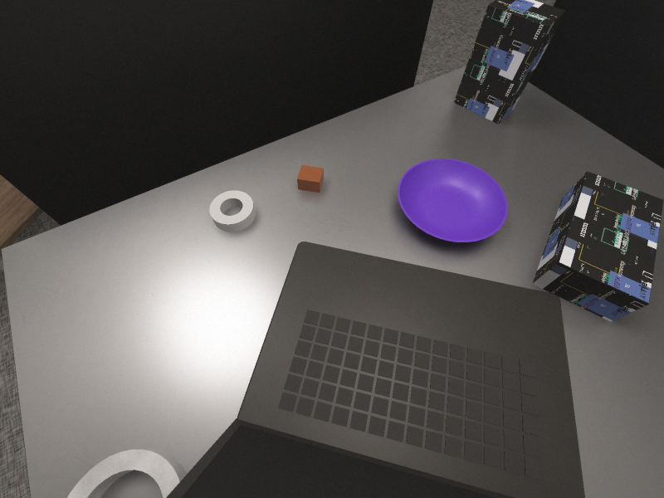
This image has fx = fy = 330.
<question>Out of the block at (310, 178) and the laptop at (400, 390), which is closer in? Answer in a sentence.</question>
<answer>Between the laptop at (400, 390) and the block at (310, 178), the nearer to the camera turns out to be the laptop.</answer>
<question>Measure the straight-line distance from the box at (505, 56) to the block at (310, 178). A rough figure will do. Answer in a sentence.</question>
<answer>The box at (505, 56) and the block at (310, 178) are 37 cm apart.</answer>
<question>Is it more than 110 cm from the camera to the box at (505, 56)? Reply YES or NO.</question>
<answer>NO</answer>
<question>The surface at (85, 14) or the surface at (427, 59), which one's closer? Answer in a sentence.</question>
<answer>Between the surface at (427, 59) and the surface at (85, 14), the one that comes first in depth is the surface at (85, 14).</answer>
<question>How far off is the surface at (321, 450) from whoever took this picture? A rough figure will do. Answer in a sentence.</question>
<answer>From the lens, the surface at (321, 450) is about 31 cm away.</answer>
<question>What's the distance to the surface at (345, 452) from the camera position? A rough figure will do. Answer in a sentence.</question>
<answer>Seen from the camera, the surface at (345, 452) lies at a depth of 32 cm.</answer>
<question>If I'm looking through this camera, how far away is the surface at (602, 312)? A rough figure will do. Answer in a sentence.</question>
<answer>Measured from the camera, the surface at (602, 312) is 40 cm away.</answer>
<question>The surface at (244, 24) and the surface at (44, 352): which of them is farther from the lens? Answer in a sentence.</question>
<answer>Depth comparison of the surface at (244, 24) and the surface at (44, 352): the farther is the surface at (244, 24).</answer>
